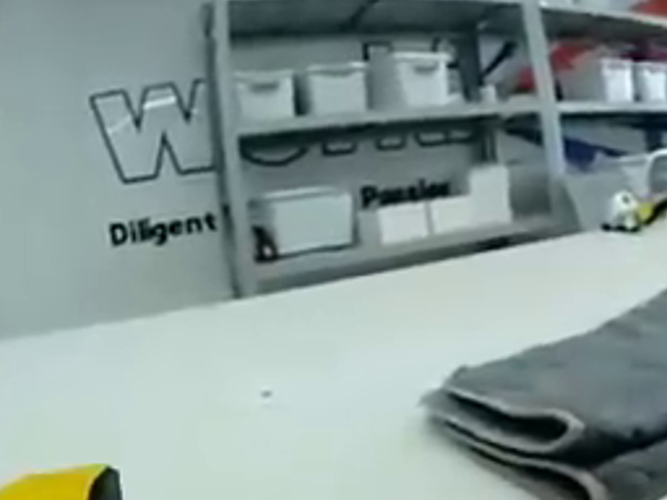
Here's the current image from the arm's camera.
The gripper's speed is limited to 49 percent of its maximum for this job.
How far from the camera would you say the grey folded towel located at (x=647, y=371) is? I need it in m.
0.269 metres.
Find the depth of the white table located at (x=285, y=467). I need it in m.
0.307 metres.
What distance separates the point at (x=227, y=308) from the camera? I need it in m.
0.928 metres.
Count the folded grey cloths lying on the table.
There is one folded grey cloth on the table.
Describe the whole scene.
A white table fills the lower part of the view, with a folded grey cloth on its right side and part of a yellow object at the bottom left corner. Behind it, metal shelves hold white bins and boxes. The wall behind the shelves has dark lettering on it, including the word "Diligent".
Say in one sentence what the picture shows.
The picture shows a folded grey cloth on a white table, with shelves of white containers against a wall in the background.
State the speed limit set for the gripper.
The gripper's speed limit is 49 percent of its maximum.
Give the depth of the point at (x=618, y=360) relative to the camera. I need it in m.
0.295 metres.
